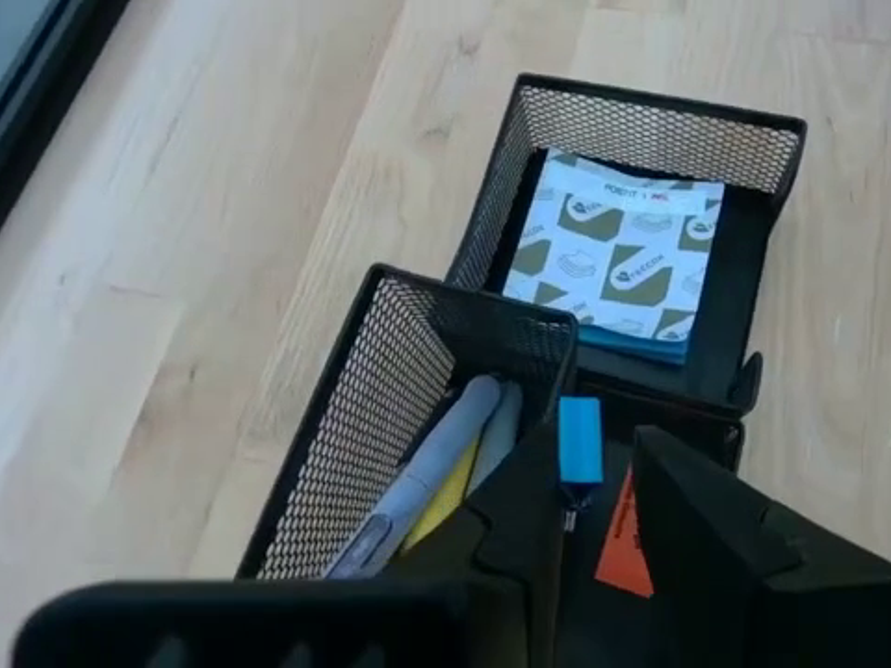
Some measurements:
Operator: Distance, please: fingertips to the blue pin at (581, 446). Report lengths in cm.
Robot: 1.5 cm
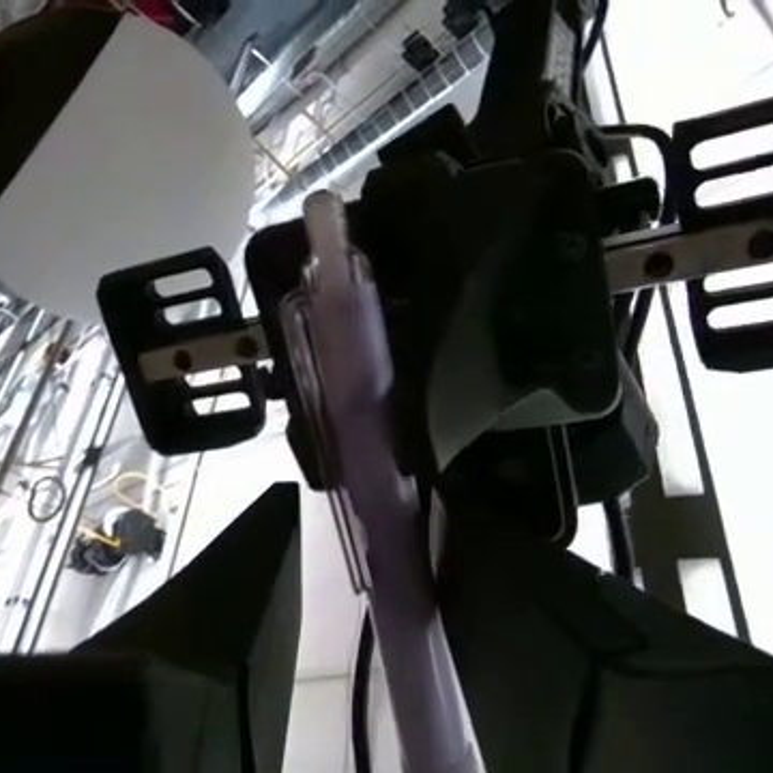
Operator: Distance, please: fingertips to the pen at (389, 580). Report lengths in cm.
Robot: 1.2 cm
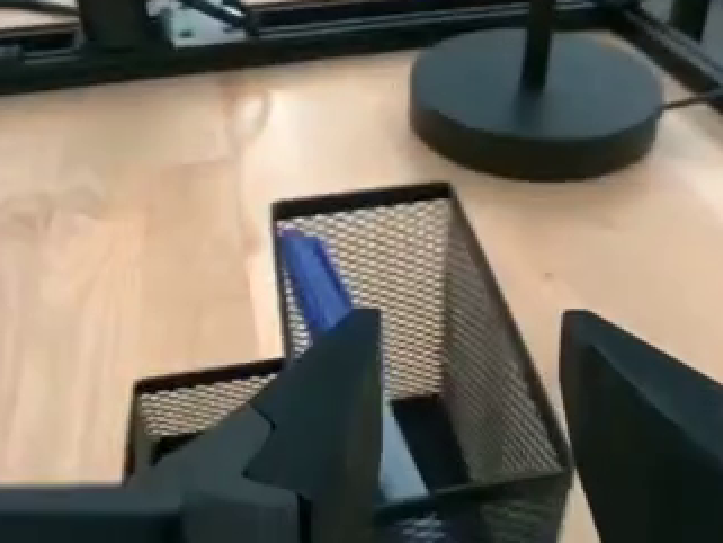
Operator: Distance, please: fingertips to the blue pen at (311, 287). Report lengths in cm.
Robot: 9.5 cm
